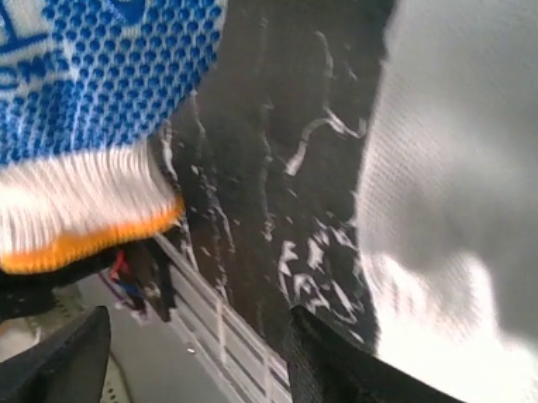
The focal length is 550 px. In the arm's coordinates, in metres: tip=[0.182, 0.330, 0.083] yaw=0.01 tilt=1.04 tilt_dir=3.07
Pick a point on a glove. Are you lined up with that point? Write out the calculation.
Glove: at (34, 30)
Where the gripper would land if lowered straight down: (387, 227)
Error right in the picture ≈ -0.069 m
Error up in the picture ≈ 0.055 m
Picture right, in the arm's axes = (cos(yaw), sin(yaw)) = (cos(0.01), sin(0.01)) = (1.000, 0.010)
Picture up, in the arm's axes = (-sin(yaw), cos(yaw)) = (-0.010, 1.000)
Move = error right × picture right + error up × picture up = -0.069 × (1.000, 0.010) + 0.055 × (-0.010, 1.000) = (-0.070, 0.054) m
Target = tip + move = (0.182, 0.330) + (-0.070, 0.054) = (0.112, 0.384) m
Distance to move = √((-0.070)² + 0.054²) = 0.088 m
Lined up (within 0.02 m)? 0.088 ≥ 0.02, so no
